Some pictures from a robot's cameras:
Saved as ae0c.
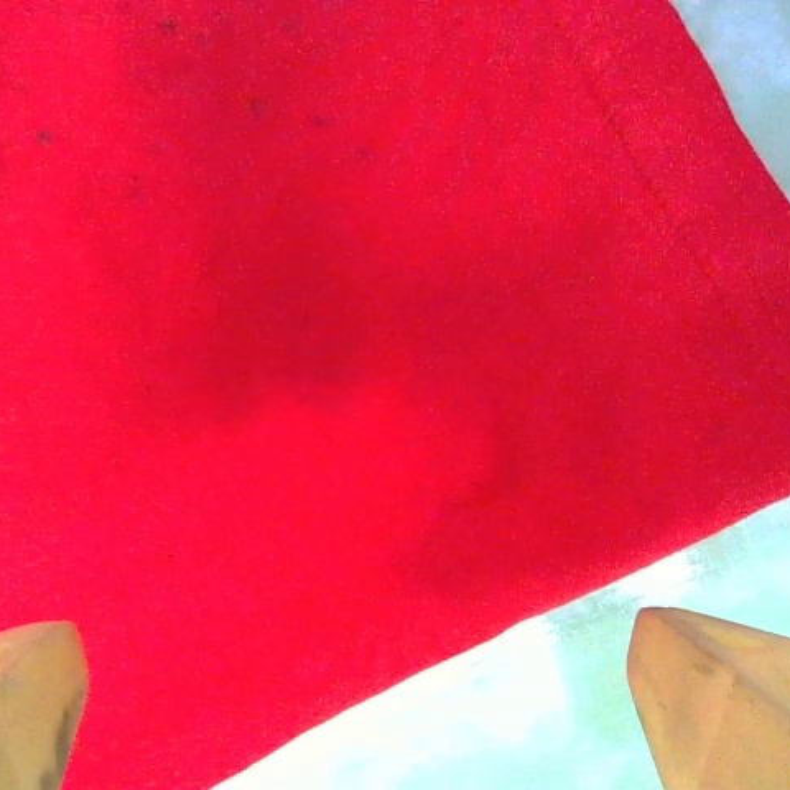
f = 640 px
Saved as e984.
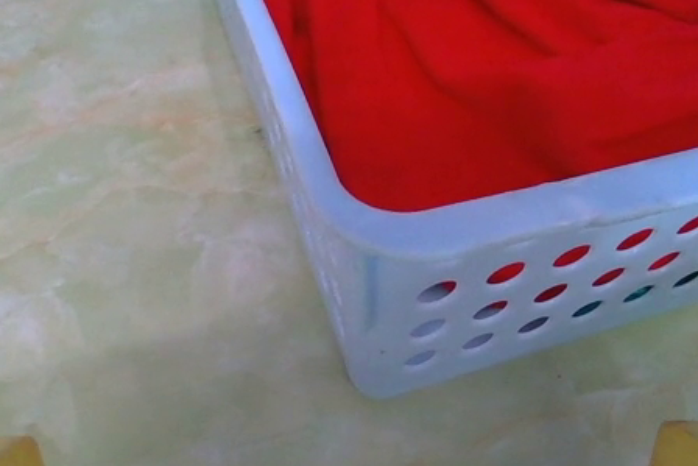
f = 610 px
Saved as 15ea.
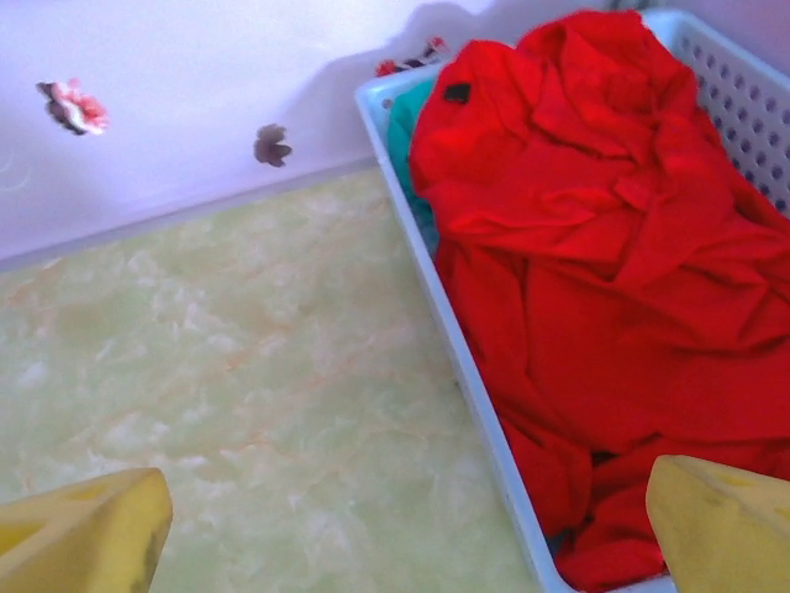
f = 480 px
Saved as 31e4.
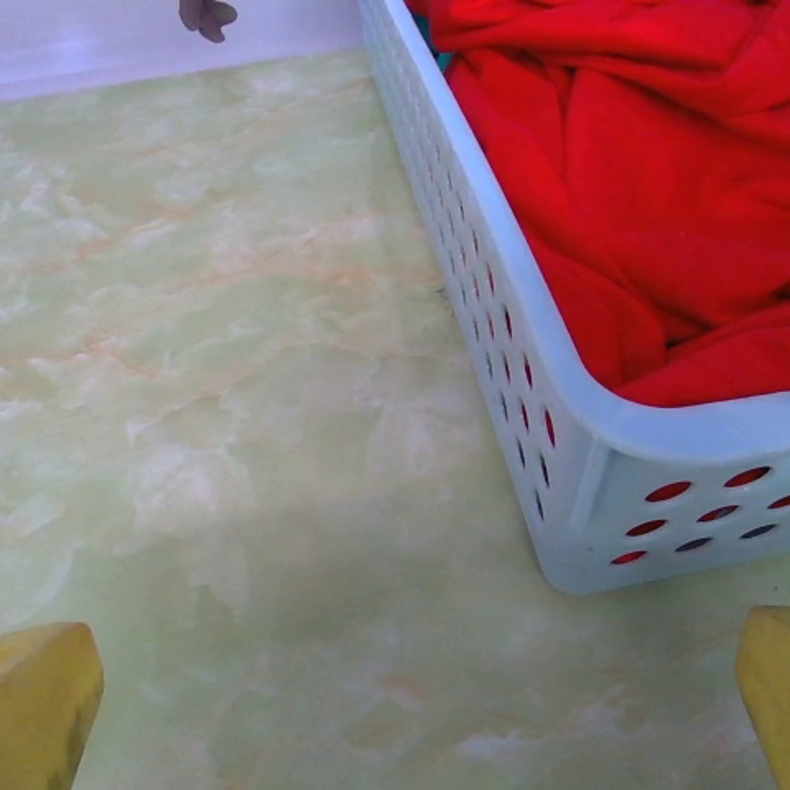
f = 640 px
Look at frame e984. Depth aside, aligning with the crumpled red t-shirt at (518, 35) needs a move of 6.2 centimeters right and 4.3 centimeters up.
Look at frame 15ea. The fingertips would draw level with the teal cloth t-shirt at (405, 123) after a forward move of 28.2 centimeters.
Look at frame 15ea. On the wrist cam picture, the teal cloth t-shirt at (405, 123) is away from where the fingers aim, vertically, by 4.2 centimeters up.
